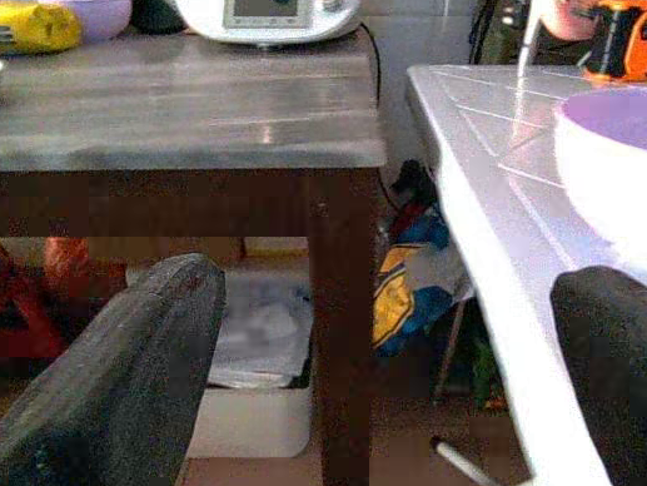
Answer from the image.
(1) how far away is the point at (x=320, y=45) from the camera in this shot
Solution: about 74.0cm
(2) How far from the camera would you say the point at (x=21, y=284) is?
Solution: about 86.3cm
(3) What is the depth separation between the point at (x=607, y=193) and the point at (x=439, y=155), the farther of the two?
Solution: about 18.9cm
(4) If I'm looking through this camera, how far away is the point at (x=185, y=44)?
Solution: about 78.4cm
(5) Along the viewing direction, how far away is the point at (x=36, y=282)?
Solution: about 100.1cm
